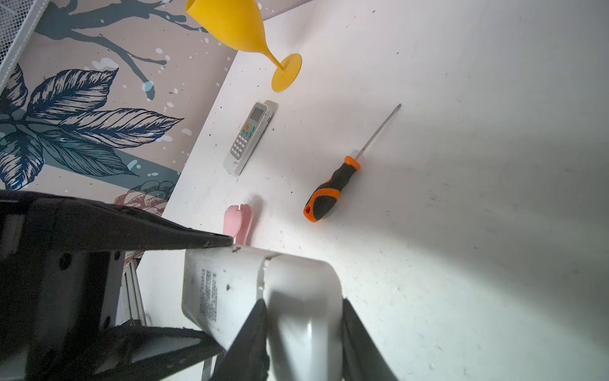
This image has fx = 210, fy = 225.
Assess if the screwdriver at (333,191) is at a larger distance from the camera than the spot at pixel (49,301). yes
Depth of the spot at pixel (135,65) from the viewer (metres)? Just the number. 0.519
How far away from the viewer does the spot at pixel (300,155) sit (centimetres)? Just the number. 30.7
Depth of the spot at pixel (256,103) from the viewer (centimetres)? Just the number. 40.3
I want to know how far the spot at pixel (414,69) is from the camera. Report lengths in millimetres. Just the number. 233
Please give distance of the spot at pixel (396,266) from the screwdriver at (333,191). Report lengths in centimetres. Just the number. 8.8
